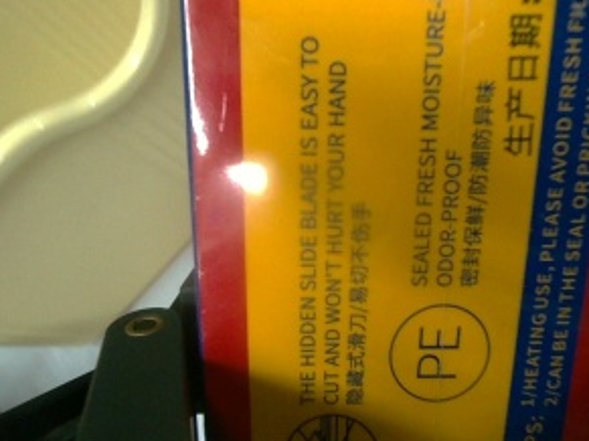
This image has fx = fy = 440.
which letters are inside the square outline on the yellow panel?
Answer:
it's a circle, not a square, and it says PE
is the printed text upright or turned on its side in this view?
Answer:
turned on its side
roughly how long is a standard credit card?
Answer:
A standard credit card is about 85.6 mm long.
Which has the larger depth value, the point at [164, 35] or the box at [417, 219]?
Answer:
The point at [164, 35].
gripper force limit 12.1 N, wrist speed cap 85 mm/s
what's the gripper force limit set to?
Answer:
12.1 N
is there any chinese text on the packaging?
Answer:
yes, there is
